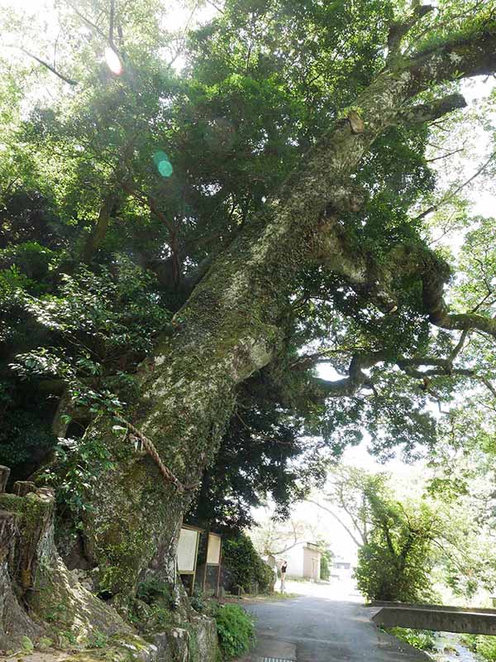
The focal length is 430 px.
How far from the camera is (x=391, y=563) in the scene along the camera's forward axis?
544 inches

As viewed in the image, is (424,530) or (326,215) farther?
(424,530)

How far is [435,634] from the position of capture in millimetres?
13195

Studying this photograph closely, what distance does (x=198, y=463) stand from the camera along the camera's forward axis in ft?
13.9

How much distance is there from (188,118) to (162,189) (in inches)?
44.7

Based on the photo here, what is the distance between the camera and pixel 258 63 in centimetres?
798

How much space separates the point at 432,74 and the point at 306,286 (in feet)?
13.7

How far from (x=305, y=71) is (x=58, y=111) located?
4623 mm

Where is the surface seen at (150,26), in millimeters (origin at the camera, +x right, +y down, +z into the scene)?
(-1888, -5872, 8250)

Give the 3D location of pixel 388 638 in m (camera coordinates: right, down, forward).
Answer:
(2.74, 6.00, 8.36)

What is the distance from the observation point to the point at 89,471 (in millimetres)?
3305

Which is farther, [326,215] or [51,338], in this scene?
[51,338]

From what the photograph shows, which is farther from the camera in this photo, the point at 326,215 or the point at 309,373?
the point at 309,373

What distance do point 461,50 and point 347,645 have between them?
10249 mm

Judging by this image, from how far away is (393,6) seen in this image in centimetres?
820

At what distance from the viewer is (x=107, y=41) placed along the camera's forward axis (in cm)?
724

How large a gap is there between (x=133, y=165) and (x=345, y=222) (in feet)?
11.3

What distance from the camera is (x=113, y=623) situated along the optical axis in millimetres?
2881

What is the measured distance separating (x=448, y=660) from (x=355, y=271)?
8907mm

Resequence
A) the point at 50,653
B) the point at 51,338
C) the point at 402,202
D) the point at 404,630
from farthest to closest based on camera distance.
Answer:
the point at 404,630 → the point at 402,202 → the point at 51,338 → the point at 50,653

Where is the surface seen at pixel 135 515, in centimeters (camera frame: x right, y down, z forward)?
(-95, 156, 363)

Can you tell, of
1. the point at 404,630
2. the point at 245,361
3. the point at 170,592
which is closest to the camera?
the point at 170,592

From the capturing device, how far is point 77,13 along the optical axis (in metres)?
6.90
